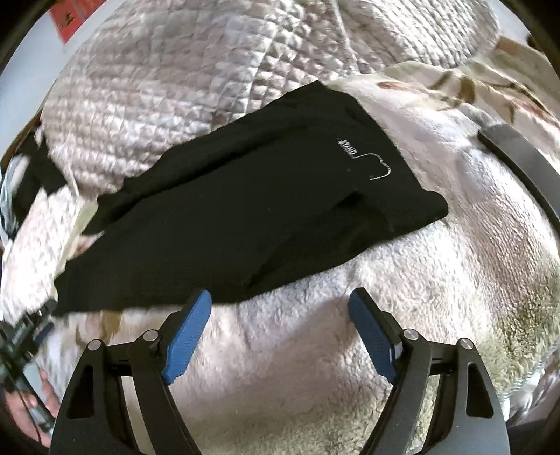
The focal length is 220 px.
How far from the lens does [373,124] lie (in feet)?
0.662

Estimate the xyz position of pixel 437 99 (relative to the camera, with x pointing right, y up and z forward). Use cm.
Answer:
(22.9, 19.6, 19.9)

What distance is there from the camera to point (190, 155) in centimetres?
31.5

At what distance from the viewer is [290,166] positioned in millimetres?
198

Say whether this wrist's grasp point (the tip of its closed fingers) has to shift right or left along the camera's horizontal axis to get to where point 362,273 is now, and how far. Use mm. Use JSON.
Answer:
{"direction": "right", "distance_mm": 49}

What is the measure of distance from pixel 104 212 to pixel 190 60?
35.4 centimetres

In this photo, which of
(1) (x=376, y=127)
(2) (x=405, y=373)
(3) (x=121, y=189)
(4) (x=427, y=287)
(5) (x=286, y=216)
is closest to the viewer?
(2) (x=405, y=373)

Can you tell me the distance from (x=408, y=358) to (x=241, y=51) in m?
0.451

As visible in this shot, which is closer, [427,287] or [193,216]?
[427,287]

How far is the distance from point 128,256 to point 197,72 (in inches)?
14.36

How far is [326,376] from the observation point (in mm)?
92

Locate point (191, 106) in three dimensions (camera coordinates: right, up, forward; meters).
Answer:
(-0.180, 0.265, 0.361)

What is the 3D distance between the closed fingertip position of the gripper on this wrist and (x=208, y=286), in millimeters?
52

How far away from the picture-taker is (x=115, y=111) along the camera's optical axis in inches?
13.05

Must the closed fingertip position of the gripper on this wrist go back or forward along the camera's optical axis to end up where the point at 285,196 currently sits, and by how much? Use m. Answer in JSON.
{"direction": "forward", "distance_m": 0.044}

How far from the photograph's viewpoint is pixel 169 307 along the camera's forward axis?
0.518 feet

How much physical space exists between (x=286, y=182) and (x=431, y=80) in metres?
0.346

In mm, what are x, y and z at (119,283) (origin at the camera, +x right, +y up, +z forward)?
(-179, -55, 189)

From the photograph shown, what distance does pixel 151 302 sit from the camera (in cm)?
15.7

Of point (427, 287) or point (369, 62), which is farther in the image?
point (369, 62)

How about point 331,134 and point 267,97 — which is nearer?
point 331,134

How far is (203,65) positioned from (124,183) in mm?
307

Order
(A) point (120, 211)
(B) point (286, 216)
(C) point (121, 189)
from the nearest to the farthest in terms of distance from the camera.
(B) point (286, 216), (A) point (120, 211), (C) point (121, 189)

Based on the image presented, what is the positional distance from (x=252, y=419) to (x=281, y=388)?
0.027 m

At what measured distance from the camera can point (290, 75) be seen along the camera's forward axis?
349 mm

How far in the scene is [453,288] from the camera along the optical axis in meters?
0.092

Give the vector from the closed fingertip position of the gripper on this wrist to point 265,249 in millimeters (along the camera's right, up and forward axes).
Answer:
(-10, 27, 15)
